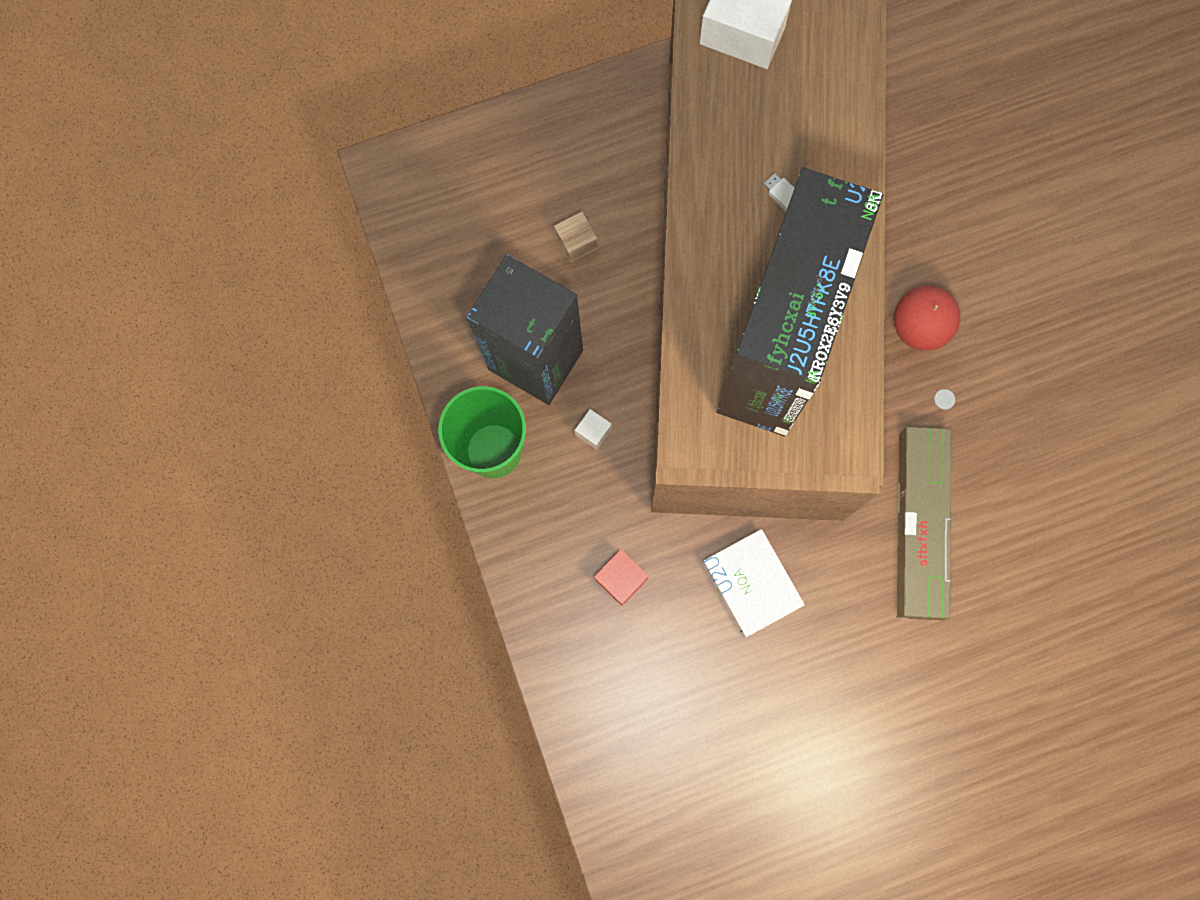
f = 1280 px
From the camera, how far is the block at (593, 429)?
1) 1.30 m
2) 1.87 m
1) 1.30 m
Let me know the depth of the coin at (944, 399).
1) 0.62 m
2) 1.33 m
2) 1.33 m
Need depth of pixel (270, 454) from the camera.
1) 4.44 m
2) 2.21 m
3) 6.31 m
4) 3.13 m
2) 2.21 m
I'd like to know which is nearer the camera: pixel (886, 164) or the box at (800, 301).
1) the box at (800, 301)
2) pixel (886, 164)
1) the box at (800, 301)
